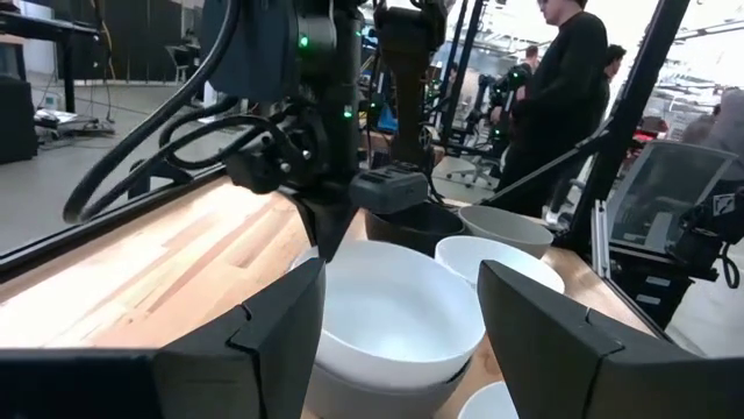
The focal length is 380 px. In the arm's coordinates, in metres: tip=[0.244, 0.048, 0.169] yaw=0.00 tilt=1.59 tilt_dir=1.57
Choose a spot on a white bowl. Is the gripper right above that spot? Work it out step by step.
White bowl: at (463, 250)
Spot straight below the gripper: below the image
Gap right in the image: about 0.140 m
Gap up in the image: about 0.380 m
Image right, in the arm's axes = (cos(yaw), sin(yaw)) = (cos(0.00), sin(0.00)) = (1.000, 0.000)
Image up, in the arm's axes = (-sin(yaw), cos(yaw)) = (0.000, 1.000)
Move = gap right * image right + gap up * image up = 0.140 * (1.000, 0.000) + 0.380 * (0.000, 1.000) = (0.140, 0.380) m
Goal = tip + move = (0.244, 0.048) + (0.140, 0.380) = (0.384, 0.428) m
Distance to move = sqrt(0.140^2 + 0.380^2) = 0.405 m
Lined up (within 0.02 m)? 0.405 >= 0.02, so no
